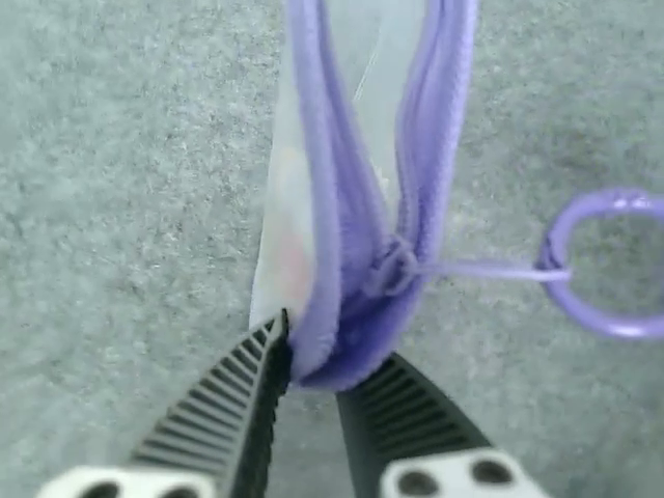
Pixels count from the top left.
The camera depth at the spot at column 82, row 360 is 10.3 inches.
The vector from the spot at column 25, row 319 to the spot at column 82, row 360 has a length of 1.5 inches.
Measured from the camera, the spot at column 210, row 282 is 11.2 inches away.
Measured from the camera, the closer of the spot at column 25, row 319 and the spot at column 481, row 172 is the spot at column 25, row 319.
